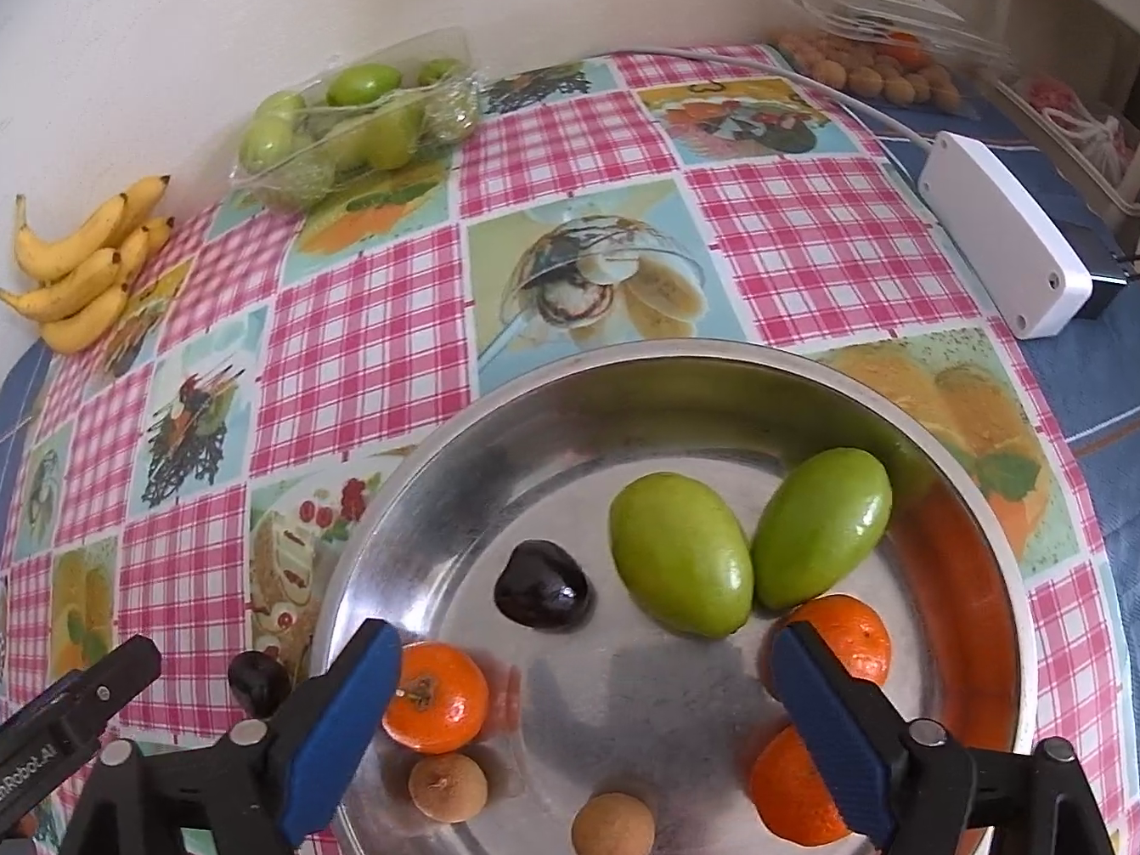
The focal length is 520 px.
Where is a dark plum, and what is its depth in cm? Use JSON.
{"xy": [544, 586], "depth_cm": 16.2}
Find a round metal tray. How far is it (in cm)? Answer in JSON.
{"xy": [934, 546], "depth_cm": 14.6}
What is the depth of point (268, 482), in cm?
22.0
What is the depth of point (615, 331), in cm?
21.8
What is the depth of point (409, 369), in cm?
23.0
